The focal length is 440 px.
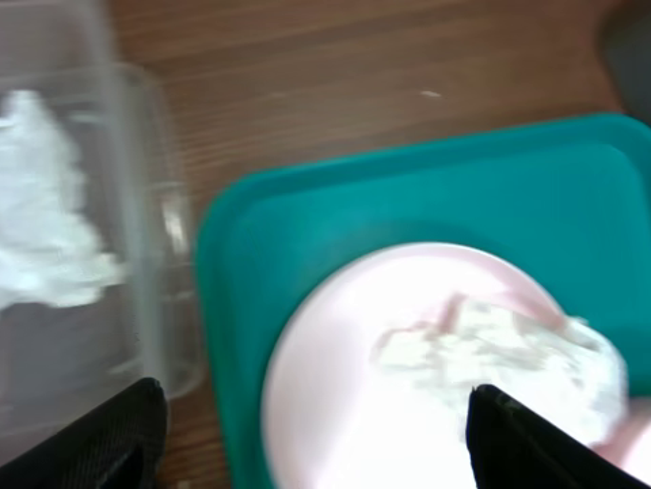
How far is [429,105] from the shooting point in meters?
0.278

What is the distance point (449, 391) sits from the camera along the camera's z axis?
0.862 feet

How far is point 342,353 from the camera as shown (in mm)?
256

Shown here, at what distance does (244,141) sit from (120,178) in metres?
0.074

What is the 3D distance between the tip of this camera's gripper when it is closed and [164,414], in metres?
0.033

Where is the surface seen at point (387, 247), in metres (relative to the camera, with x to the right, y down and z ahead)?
(0.037, 0.002, 0.267)

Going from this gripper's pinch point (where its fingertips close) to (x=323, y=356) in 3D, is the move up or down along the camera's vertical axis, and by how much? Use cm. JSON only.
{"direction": "down", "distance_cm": 3.0}

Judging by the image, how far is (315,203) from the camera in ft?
0.865

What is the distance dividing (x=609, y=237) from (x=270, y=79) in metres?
0.238

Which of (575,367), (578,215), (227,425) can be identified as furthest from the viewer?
(578,215)

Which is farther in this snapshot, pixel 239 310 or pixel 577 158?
pixel 577 158

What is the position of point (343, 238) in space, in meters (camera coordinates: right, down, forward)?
(0.011, -0.004, 0.265)

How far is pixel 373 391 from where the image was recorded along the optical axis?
0.844 ft

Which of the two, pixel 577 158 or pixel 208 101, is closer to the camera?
pixel 208 101

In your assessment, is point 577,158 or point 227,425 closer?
point 227,425

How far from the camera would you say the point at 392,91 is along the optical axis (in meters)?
0.276

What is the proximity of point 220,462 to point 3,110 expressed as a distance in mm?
233

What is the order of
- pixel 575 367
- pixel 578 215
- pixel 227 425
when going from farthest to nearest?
pixel 578 215
pixel 575 367
pixel 227 425

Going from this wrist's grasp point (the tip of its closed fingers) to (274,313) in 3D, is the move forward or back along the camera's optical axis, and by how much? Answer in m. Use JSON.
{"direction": "forward", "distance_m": 0.162}

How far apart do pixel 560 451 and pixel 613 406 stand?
23.4 centimetres

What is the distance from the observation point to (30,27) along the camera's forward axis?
0.709 feet

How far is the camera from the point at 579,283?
28.2 centimetres

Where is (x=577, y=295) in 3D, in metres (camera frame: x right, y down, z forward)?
(0.160, 0.032, 0.282)

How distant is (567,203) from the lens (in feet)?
0.930

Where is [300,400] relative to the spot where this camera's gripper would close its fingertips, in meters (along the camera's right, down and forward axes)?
(-0.011, 0.052, 0.147)

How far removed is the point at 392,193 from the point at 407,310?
7.1cm

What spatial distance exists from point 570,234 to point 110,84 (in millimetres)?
292
